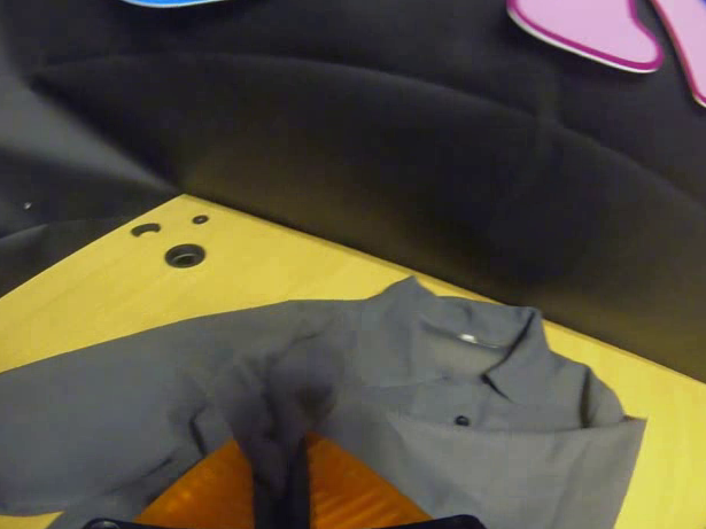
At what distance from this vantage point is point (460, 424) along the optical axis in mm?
288

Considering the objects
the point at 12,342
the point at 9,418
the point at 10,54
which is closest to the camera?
the point at 9,418

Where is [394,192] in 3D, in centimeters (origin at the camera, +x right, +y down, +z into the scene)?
(4.4, -8.3, 37.2)

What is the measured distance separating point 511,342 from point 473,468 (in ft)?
0.544

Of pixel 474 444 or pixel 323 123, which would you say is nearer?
pixel 474 444

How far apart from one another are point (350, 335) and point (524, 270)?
20.9cm

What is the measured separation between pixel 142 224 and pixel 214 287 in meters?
0.214

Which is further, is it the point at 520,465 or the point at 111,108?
the point at 111,108

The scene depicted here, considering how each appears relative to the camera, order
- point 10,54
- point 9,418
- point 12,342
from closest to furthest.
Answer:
point 9,418 → point 12,342 → point 10,54

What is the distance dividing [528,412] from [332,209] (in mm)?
331

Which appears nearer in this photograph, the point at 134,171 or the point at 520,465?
the point at 520,465

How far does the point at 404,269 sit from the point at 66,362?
39.2cm

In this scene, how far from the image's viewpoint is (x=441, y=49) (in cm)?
22.7

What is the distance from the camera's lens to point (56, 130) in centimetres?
43.2

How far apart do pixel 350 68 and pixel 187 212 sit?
14.69 inches

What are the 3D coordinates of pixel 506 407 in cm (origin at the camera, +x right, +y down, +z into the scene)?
(15.2, 14.7, 30.3)

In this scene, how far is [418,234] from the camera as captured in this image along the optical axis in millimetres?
409

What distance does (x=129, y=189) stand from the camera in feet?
1.817

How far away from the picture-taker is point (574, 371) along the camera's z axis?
0.341 m

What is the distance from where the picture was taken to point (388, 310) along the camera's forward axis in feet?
1.213

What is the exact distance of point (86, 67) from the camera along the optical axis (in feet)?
1.112

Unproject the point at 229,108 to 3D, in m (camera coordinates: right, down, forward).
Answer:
(-0.125, -0.194, 0.349)

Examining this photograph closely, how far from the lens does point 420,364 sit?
1.085 ft
